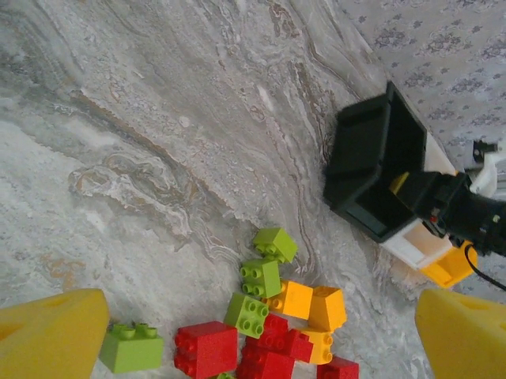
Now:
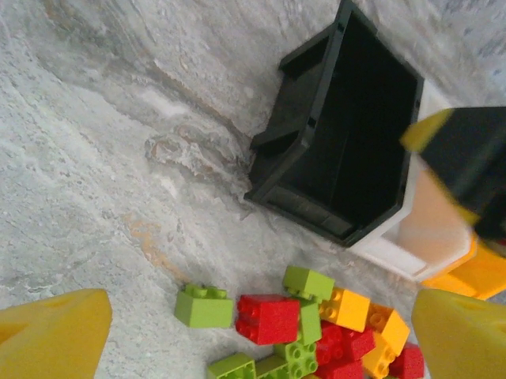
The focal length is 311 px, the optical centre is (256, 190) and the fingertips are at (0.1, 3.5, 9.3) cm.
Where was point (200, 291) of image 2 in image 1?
[126, 332]
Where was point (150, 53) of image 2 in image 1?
[76, 81]
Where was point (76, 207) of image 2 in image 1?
out of view
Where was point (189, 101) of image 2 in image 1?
[119, 131]
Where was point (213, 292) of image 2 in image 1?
[142, 331]
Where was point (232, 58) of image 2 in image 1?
[167, 87]
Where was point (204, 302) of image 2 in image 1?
[131, 344]
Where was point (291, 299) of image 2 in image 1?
[228, 328]
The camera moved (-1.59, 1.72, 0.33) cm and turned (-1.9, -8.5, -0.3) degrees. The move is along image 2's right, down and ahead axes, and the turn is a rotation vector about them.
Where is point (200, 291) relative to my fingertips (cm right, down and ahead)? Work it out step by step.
Match in image 1: (126, 332)
Lens distortion: small
Without the rotation = (126, 332) rotated by (1.9, 8.5, 0.3) degrees = (178, 313)
Shift in x = 178 - 200 = -22 px
Pixels from centre = 178 - 256 = -78 px
Depth = (focal length * move right - pixels from centre * move ahead) / shift = (311 * (-1.59) - (-78) * 0.33) / (-22) = (-494.49 - (-25.74)) / (-22) = -468.75 / (-22) = 21.3 cm
Right of the camera = (x - centre x) * depth / focal length = (200 - 256) * 21.3 / 311 = -3.8 cm
Down from the camera = (y - centre y) * depth / focal length = (291 - 190) * 21.3 / 311 = 6.9 cm
Offset = (right, down, depth) - fingertips = (-3.8, 6.9, 21.3) - (0.1, 3.5, 9.3) = (-3.9, 3.4, 12.0) cm
Would closing now pinch that exact spot? no
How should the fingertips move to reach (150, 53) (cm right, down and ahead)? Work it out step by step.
Match in image 1: (76, 81)
Lens distortion: small
Without the rotation = (76, 81) rotated by (1.9, 8.5, 0.3) degrees = (132, 77)
Shift in y = 77 - 53 = 24 px
Pixels from centre = 77 - 190 = -113 px
Depth = (focal length * move down - pixels from centre * move ahead) / shift = (311 * 1.72 - (-113) * 0.33) / 24 = (534.92 - (-37.29)) / 24 = 572.21 / 24 = 23.8 cm
Right of the camera = (x - centre x) * depth / focal length = (150 - 256) * 23.8 / 311 = -8.1 cm
Down from the camera = (y - centre y) * depth / focal length = (53 - 190) * 23.8 / 311 = -10.5 cm
Offset = (right, down, depth) - fingertips = (-8.1, -10.5, 23.8) - (0.1, 3.5, 9.3) = (-8.2, -14.0, 14.5) cm
Would closing now pinch that exact spot? no
